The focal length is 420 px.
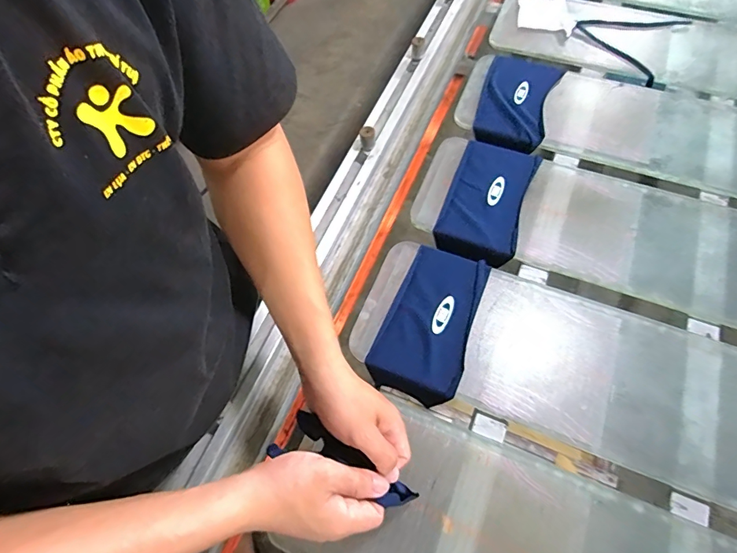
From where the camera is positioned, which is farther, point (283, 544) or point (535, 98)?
point (535, 98)

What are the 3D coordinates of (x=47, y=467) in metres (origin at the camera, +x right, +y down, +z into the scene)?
(-0.205, 0.121, 0.269)

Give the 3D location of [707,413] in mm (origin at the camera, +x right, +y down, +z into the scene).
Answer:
(412, 166, 513)

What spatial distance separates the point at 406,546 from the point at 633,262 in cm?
48.3

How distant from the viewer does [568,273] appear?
616mm

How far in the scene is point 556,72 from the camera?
81.4cm

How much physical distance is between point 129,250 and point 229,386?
0.184m

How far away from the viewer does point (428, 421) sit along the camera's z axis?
526mm

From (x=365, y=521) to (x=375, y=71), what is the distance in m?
2.093

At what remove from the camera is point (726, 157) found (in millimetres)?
698

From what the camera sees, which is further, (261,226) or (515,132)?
(515,132)

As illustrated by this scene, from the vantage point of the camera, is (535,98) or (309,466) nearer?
(309,466)

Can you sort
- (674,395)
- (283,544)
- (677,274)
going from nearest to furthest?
(283,544) → (674,395) → (677,274)

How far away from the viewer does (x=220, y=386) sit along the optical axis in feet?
1.193

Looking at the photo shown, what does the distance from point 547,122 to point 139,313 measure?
2.388 ft

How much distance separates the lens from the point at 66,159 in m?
0.187

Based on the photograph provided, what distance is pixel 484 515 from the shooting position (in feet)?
1.564

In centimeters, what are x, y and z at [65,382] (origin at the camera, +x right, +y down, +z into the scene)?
(-17.0, 5.9, 23.6)

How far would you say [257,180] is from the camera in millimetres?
369

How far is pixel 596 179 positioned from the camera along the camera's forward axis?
691 mm

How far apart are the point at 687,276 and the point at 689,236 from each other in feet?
0.214

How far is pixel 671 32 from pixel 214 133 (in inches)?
39.48

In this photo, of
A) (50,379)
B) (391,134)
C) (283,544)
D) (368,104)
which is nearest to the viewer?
(50,379)
